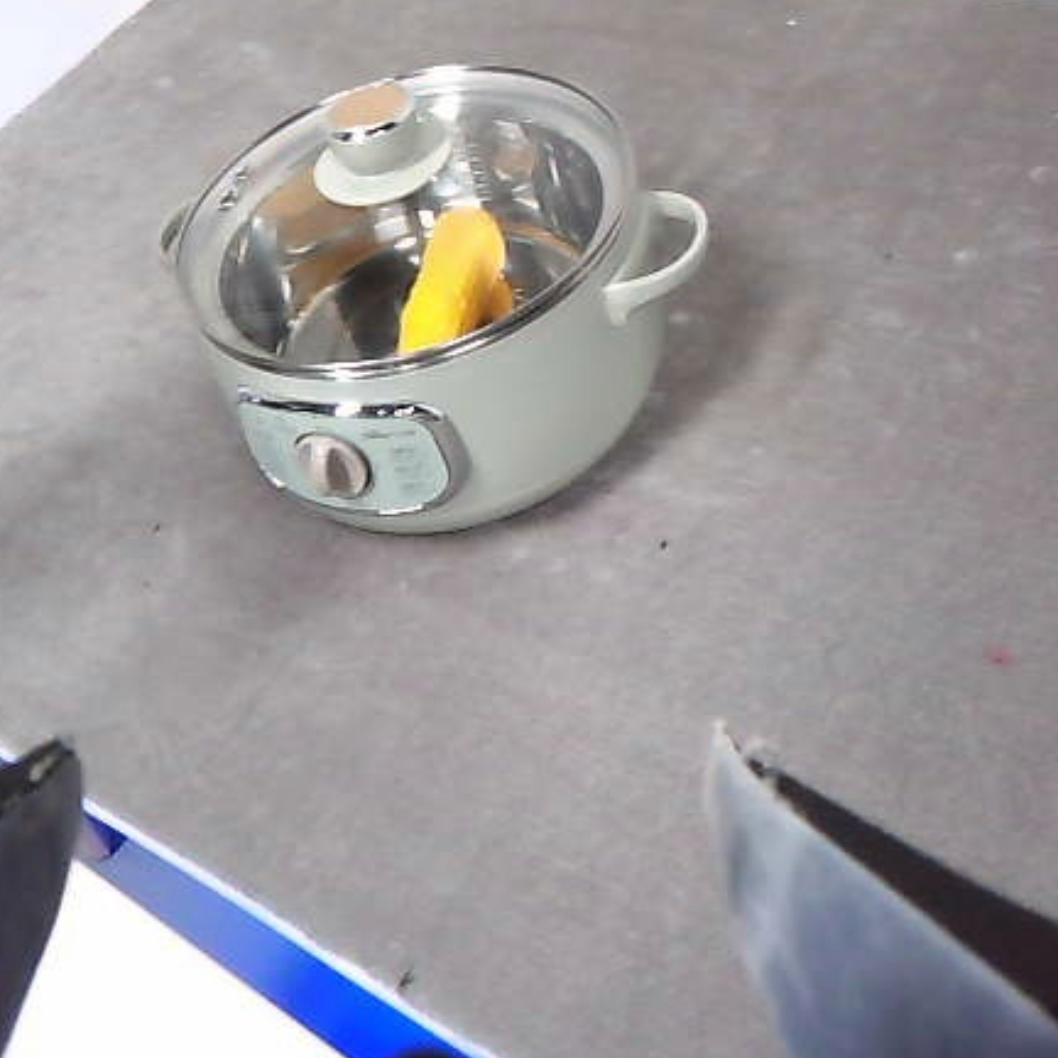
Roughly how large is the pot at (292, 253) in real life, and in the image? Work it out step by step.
Actual span ≈ 23.7 cm
Edge pixels: (225, 398), (664, 191)
Apparent span = sqrt((664 - 225)^2 + (398 - 191)^2) = 485 px
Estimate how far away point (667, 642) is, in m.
0.53
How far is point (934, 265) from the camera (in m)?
0.62
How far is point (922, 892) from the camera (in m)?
0.10
